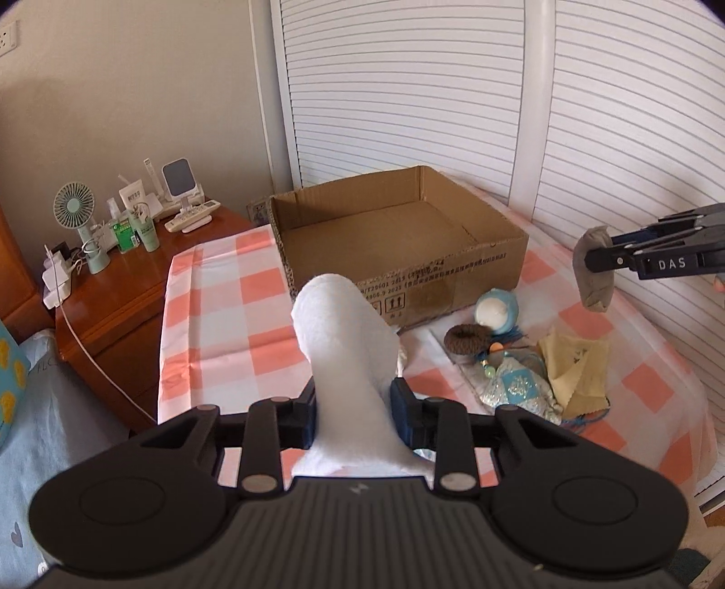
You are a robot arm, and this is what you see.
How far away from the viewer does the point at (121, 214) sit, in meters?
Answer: 0.563 meters
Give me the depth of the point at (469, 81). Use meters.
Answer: 0.493 meters
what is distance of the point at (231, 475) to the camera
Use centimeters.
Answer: 23.1 centimeters
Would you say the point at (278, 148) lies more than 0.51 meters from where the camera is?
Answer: yes
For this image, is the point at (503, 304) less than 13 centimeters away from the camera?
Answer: no
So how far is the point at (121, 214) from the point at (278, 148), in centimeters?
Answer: 57.1 centimeters
